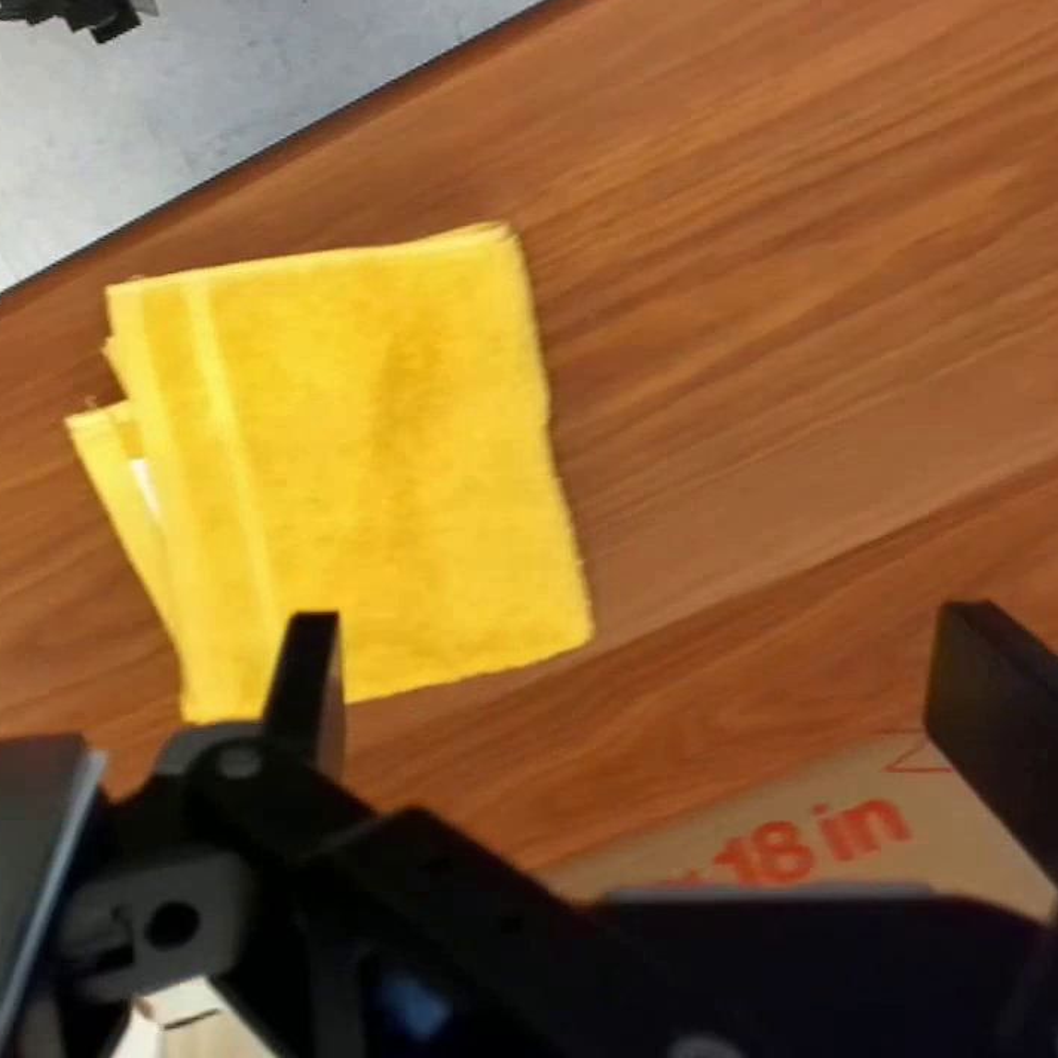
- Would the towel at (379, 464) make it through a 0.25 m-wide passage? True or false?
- true
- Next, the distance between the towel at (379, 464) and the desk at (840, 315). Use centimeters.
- 18.8 cm
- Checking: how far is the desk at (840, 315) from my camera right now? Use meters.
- 0.424 m
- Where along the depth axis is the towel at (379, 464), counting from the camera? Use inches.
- 16.1 in
